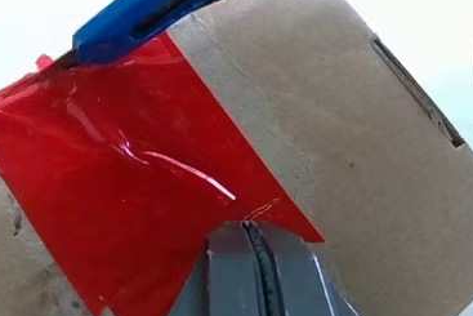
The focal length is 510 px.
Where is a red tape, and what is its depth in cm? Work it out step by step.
Position in the image: (124, 161)
Edges: (44, 240), (230, 118)
Size in pixels = √((230 - 44)² + (240 - 118)²) = 222 px
Physical size ≈ 5.2 cm
Depth = focal length × physical size / size in pixels = 510 × 5.2 / 222 = 11.9 cm
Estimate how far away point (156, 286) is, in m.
0.101
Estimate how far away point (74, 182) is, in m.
0.108
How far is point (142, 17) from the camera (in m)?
0.101
